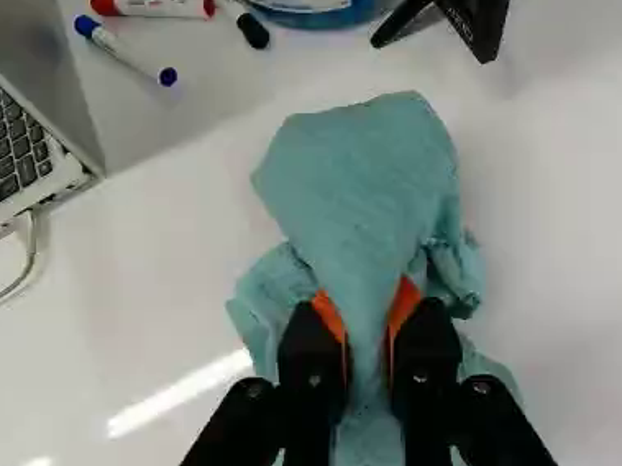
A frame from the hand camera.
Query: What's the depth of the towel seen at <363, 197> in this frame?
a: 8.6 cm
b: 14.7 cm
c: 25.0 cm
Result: b
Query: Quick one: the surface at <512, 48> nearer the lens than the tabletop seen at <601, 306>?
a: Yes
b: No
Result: b
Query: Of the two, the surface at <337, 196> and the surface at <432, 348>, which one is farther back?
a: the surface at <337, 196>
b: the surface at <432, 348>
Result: a
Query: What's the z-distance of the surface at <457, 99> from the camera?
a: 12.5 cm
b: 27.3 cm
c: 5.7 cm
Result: b
